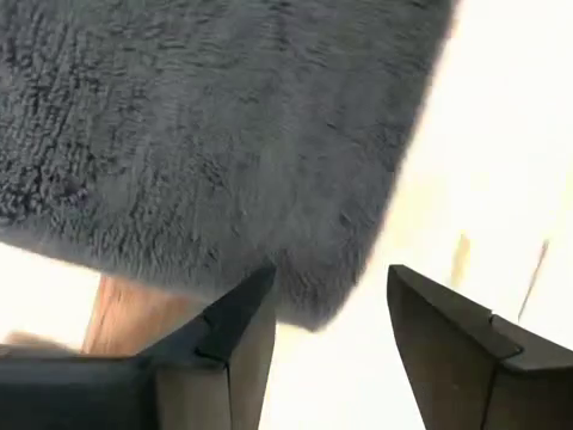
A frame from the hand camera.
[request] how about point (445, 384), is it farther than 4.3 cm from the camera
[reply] yes
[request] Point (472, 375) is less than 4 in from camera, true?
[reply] yes
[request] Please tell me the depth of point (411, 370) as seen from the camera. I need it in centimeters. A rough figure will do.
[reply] 9 cm
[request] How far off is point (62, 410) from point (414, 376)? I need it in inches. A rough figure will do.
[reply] 3 in
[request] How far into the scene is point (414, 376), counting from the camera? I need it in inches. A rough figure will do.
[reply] 3 in
